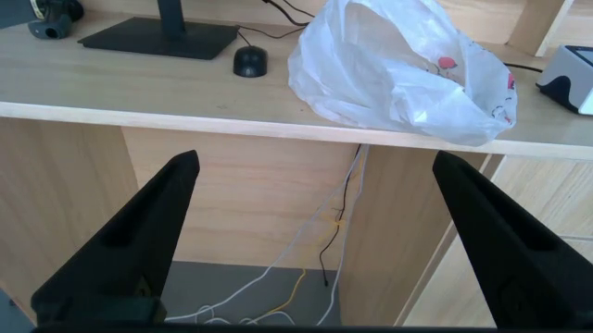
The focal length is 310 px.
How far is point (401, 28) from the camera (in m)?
0.462
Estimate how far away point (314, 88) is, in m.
0.375
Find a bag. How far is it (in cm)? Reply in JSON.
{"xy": [392, 73], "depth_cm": 25.9}
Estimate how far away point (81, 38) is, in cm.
54.1
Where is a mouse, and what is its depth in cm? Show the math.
Location: (250, 65)
Edge pixels: (233, 61), (267, 61)
Apparent size = 267 - 233 = 34 px
Physical size: about 4.9 cm
Depth = focal length * physical size / apparent size = 310 * 4.9 / 34 = 44.7 cm
